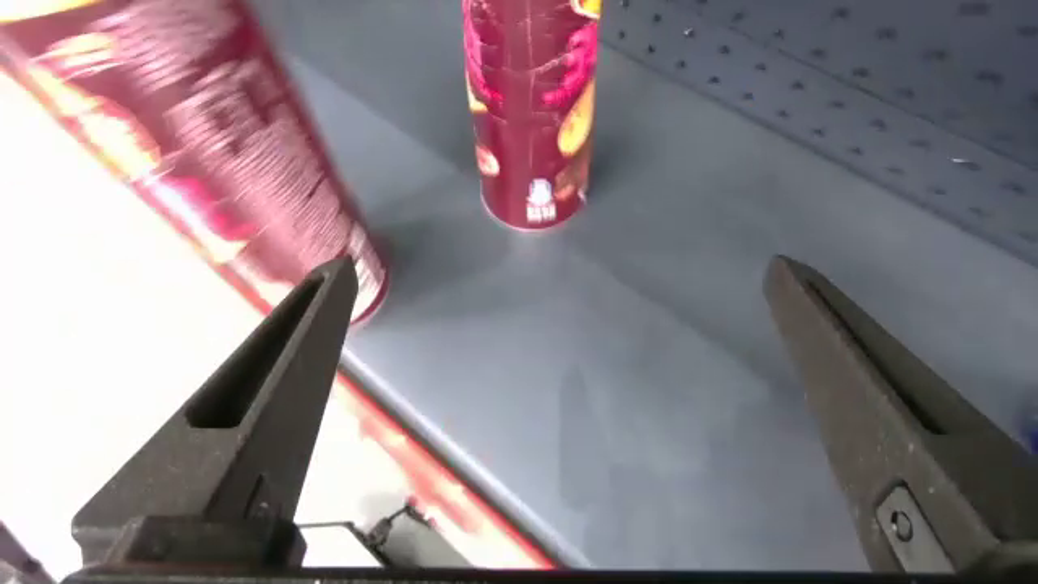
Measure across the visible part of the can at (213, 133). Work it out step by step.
Real size ≈ 6.3 cm
Edges: (147, 203), (278, 65)
Size in pixels = √((278 - 147)² + (203 - 65)²) = 190 px
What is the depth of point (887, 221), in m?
0.330
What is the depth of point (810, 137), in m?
0.347
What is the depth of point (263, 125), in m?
0.182
